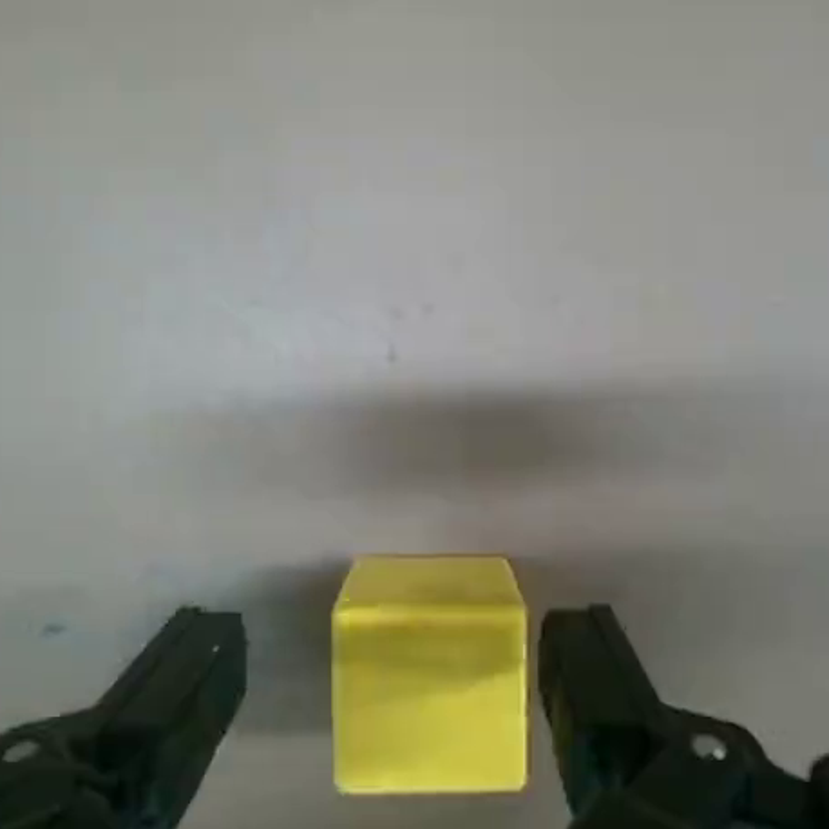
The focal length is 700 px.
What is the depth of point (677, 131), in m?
0.215
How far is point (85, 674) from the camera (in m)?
0.222
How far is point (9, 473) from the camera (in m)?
0.219
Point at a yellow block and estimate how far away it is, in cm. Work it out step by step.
Pixel: (431, 676)
Edge pixels: (430, 556), (430, 793)
Span in the image = 793 - 556 = 237 px
Real span ≈ 6.4 cm
Depth = focal length · real span / span in the image = 700 · 6.4 / 237 = 18.9 cm
